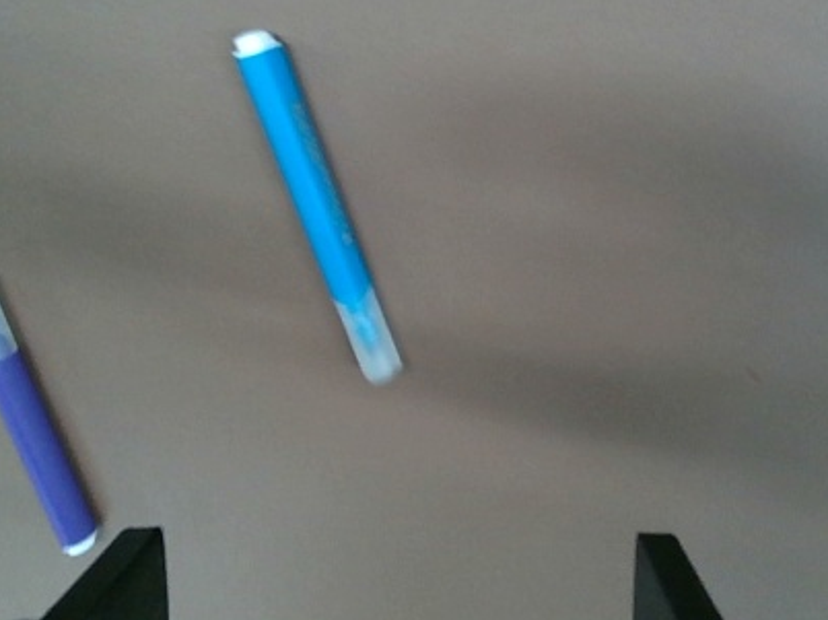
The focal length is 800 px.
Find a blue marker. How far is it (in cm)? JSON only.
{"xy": [262, 58], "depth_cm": 25.9}
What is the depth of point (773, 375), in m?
0.306
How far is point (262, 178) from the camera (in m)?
0.286
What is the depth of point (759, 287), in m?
0.292
